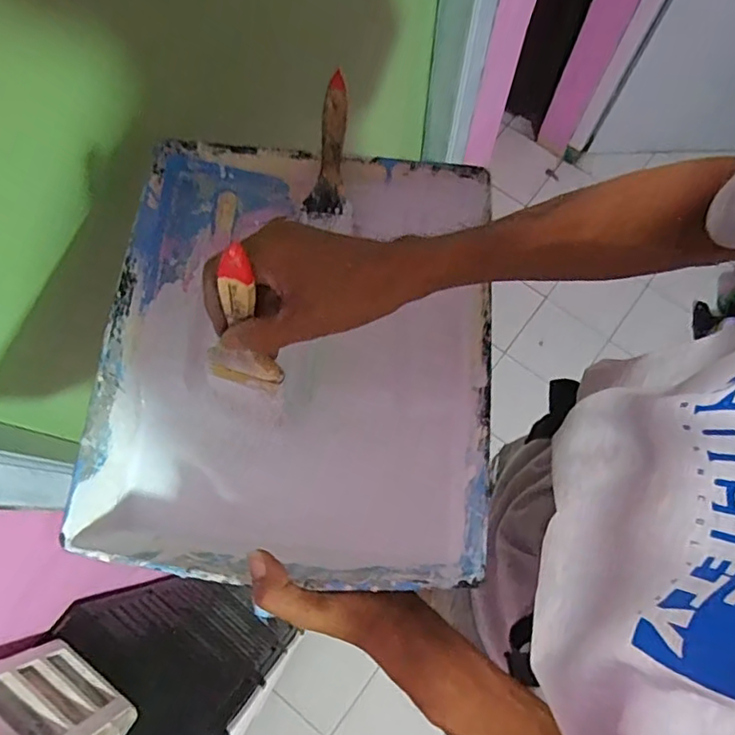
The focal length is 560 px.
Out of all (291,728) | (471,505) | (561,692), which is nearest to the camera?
(561,692)

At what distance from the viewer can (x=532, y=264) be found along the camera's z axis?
1.215 ft

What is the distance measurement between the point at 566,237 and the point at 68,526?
0.384m

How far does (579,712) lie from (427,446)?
0.201 meters

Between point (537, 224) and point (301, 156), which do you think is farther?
point (301, 156)

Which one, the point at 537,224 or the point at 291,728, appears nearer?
the point at 537,224

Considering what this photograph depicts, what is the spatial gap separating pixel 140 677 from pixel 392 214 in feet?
2.782

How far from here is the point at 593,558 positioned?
0.337 metres

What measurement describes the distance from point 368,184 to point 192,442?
0.894 ft

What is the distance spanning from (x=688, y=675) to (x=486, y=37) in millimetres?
1015

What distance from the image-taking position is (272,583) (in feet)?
1.176

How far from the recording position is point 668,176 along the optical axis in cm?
36.3

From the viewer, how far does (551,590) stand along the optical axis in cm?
35.7

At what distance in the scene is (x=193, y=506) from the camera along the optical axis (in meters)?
0.441

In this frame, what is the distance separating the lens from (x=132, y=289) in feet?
1.469

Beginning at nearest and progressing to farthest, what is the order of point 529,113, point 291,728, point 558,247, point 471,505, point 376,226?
1. point 558,247
2. point 471,505
3. point 376,226
4. point 291,728
5. point 529,113

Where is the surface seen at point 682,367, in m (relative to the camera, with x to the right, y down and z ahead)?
(0.221, 0.000, 0.389)

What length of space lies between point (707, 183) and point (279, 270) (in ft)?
0.901

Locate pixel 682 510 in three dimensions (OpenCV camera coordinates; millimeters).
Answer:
(158, 72, 278)

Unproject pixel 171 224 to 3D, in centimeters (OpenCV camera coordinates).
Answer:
(-17.2, -12.5, 48.8)

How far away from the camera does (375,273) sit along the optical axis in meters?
0.333

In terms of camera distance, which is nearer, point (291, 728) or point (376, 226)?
point (376, 226)

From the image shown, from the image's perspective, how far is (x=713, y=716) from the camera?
21.9cm
